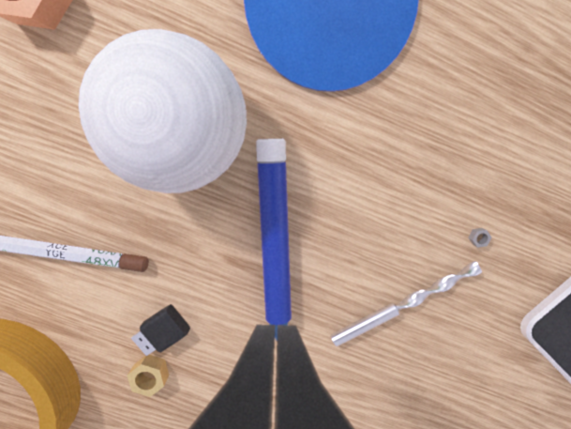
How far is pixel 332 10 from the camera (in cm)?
16.7

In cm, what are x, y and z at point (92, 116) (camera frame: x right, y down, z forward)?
(-6.9, -3.5, 12.1)

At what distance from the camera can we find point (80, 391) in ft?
0.702

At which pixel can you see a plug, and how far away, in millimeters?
[161, 330], 195 millimeters

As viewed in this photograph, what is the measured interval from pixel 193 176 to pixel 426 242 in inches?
5.41

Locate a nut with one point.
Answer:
(144, 381)

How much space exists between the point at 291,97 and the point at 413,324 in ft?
0.500

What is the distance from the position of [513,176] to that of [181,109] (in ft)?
0.591

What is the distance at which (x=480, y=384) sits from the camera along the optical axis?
0.718 ft

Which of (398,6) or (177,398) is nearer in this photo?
(398,6)

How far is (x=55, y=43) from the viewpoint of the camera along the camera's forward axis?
172 mm

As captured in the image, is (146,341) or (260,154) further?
(146,341)

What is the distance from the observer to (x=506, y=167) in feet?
0.620

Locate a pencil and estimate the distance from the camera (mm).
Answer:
(68, 252), 187 mm

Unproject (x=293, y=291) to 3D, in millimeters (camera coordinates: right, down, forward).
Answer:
(5, 46, 203)

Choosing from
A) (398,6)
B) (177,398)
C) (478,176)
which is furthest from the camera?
(177,398)

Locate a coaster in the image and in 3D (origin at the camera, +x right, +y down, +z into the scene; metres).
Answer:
[330, 30], at (0.022, -0.092, 0.169)

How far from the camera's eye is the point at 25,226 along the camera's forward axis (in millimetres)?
192

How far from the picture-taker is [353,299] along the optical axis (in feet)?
0.671

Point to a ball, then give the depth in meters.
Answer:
(162,111), 0.117 meters

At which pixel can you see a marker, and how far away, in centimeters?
(274, 230), 17.9 centimeters

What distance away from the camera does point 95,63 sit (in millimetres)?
123

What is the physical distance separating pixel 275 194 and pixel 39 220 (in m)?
0.133
